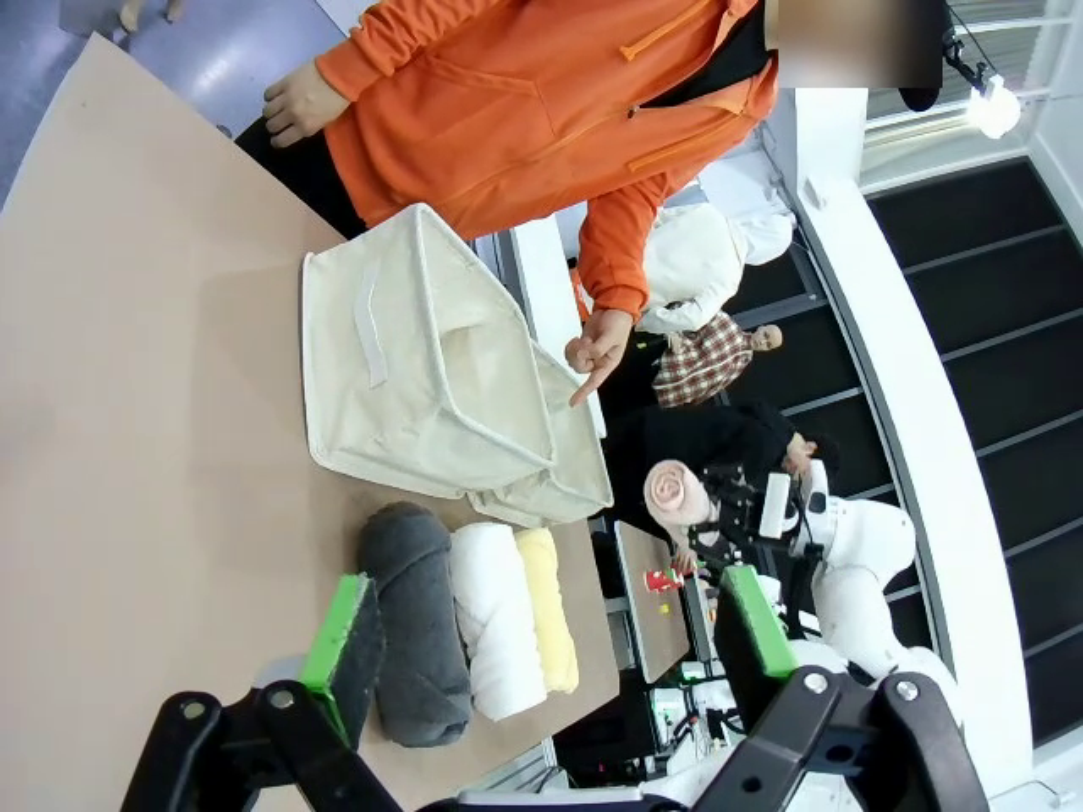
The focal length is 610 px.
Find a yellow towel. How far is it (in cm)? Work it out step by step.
Pixel: (566, 680)
Edge pixels: (532, 529), (565, 690)
Apparent size = sqrt((565 - 532)^2 + (690 - 529)^2) = 164 px
Real size ≈ 21.1 cm
Distance from the camera = focal length * real size / apparent size = 610 * 21.1 / 164 = 78.5 cm
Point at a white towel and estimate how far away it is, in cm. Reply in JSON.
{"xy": [494, 613], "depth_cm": 61.9}
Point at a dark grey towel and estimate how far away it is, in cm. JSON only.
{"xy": [423, 685], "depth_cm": 44.8}
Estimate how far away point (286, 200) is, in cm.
55.7
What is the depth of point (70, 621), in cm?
24.1
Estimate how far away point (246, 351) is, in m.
0.452
